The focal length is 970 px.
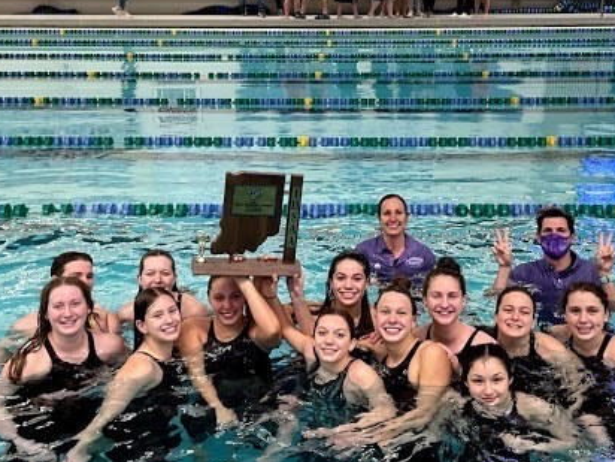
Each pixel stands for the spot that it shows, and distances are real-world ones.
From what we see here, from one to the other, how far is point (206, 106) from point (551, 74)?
3.71 meters

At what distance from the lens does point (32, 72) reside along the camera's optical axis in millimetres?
10666

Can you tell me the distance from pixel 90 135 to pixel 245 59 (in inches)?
165

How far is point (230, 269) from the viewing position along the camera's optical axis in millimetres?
3213

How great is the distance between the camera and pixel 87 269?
12.3 ft

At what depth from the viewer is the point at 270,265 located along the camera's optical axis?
324 cm

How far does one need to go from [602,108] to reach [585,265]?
4.73 metres

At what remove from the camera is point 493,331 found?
3534mm

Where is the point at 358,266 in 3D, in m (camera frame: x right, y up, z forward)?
(0.19, -0.13, 3.50)

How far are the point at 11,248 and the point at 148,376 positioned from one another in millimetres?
2391

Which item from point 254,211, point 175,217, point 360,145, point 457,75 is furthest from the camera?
point 457,75

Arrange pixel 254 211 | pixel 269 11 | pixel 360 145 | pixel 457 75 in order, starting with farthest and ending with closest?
1. pixel 269 11
2. pixel 457 75
3. pixel 360 145
4. pixel 254 211

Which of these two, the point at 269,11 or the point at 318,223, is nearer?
the point at 318,223

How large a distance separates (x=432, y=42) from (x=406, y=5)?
2813mm

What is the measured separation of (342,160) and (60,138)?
223cm

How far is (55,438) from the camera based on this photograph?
321 cm

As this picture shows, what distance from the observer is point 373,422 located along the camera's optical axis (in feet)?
10.5

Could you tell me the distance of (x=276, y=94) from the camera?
31.1 ft

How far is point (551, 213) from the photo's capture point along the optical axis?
4101 millimetres

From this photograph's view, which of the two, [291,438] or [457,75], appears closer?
[291,438]

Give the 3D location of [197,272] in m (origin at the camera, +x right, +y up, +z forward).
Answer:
(-0.35, -0.13, 3.17)

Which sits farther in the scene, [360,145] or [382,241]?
[360,145]

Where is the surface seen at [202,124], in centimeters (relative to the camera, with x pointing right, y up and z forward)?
(-88, 89, 817)
